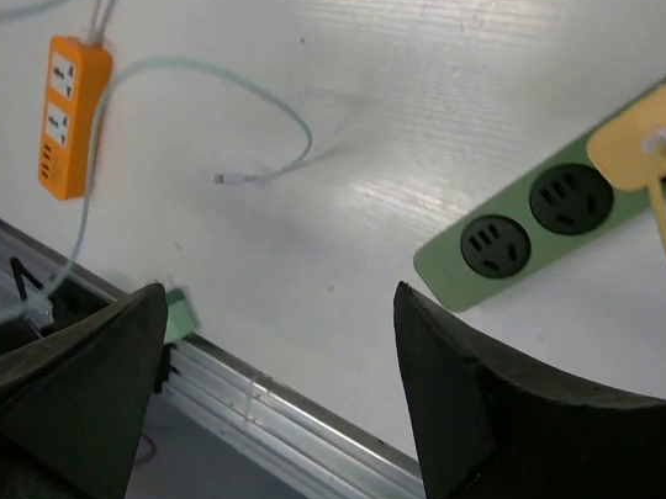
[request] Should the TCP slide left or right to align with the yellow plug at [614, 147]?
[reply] Right
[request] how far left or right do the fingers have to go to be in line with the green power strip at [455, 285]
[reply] Right by 9.9 cm
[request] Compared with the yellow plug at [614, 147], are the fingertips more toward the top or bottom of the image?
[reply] Bottom
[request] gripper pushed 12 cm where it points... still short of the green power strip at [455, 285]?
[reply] No
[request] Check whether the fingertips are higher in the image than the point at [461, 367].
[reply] Yes
